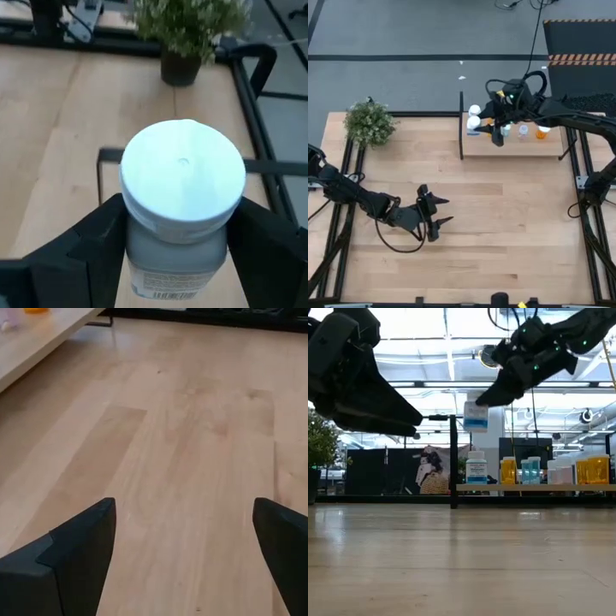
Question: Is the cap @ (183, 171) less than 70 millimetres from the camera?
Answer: No.

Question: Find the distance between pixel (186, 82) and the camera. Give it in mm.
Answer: 493 millimetres.

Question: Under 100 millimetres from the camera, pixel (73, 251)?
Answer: Yes.

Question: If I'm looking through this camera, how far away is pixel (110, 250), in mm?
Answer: 77 millimetres.

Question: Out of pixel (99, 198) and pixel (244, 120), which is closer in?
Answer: Pixel (99, 198).

